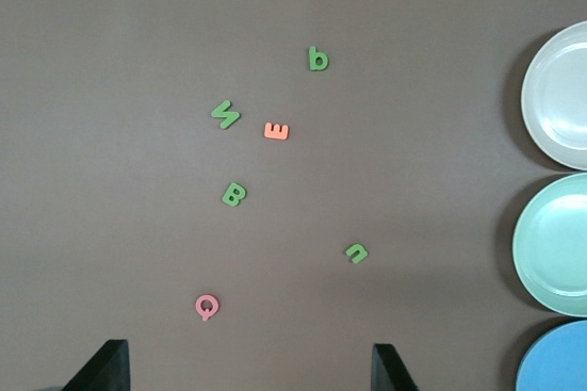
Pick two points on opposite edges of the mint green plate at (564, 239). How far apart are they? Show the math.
Real span ≈ 18.7 cm
Edge pixels: (563, 178), (563, 313)
Span in the image = 313 − 178 = 135 px
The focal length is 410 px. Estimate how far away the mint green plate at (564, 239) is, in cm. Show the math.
Distance from the camera = focal length × real span / span in the image = 410 × 18.7 / 135 = 56.8 cm
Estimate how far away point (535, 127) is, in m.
0.559
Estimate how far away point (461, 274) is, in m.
0.590
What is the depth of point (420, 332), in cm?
59.8
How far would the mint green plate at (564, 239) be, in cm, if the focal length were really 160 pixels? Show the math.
Distance from the camera = focal length × real span / span in the image = 160 × 18.7 / 135 = 22.2 cm
